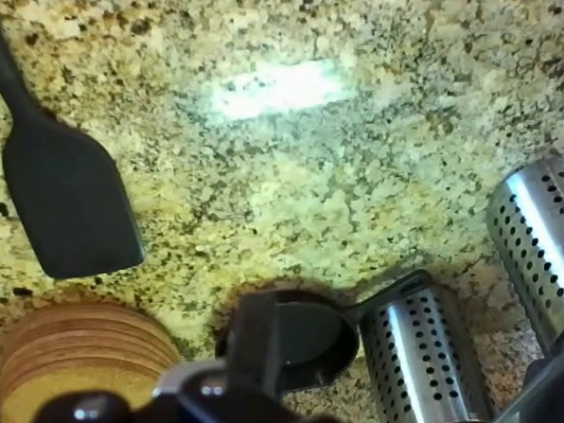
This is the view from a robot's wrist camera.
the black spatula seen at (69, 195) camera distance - 63.0 centimetres
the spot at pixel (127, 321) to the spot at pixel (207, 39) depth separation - 16.9 centimetres
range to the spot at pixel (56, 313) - 71.8 centimetres
